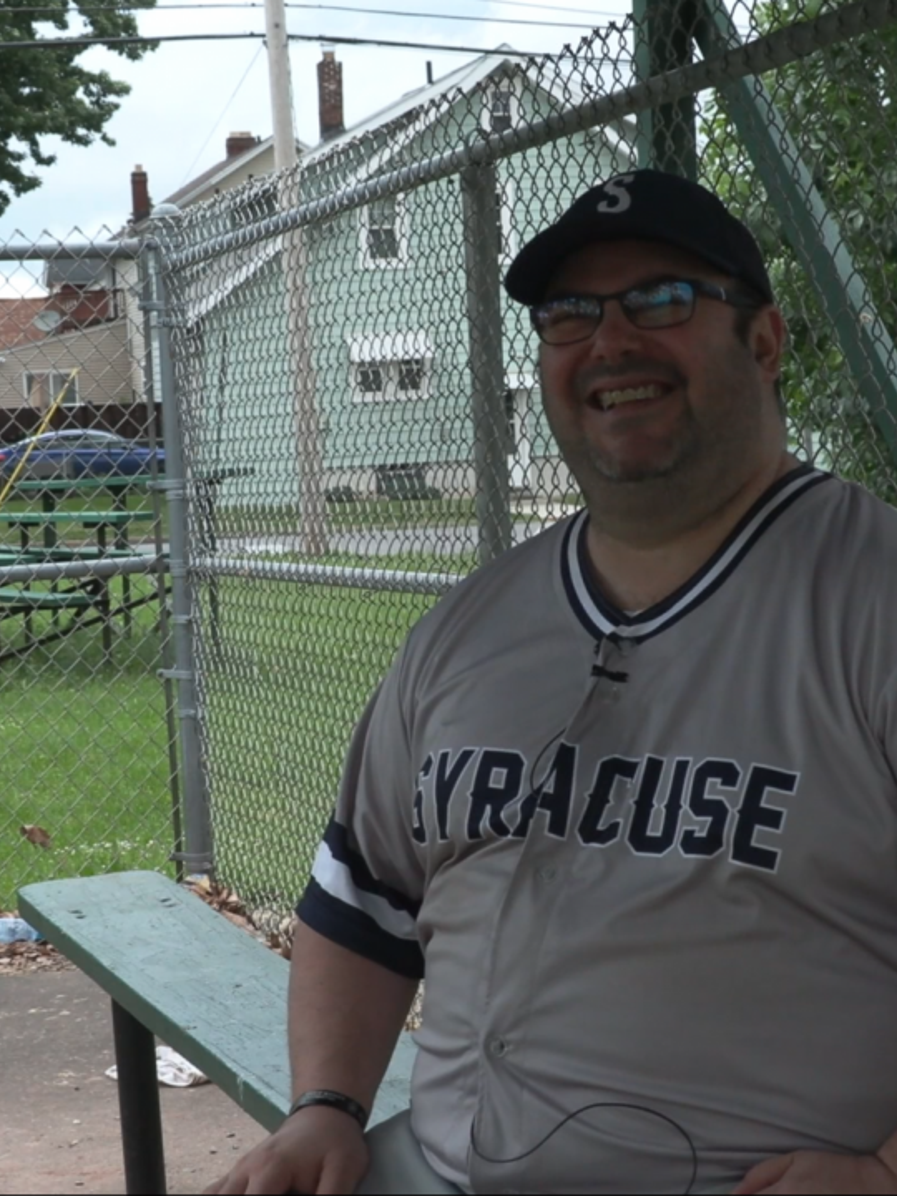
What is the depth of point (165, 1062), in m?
5.04
